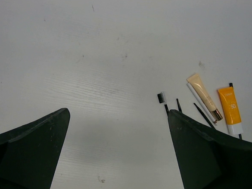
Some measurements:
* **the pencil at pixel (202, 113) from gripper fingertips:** 12.6 inches
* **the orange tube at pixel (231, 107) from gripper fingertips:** 14.5 inches
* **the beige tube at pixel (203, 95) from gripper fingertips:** 12.4 inches
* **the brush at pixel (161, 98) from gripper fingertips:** 10.1 inches
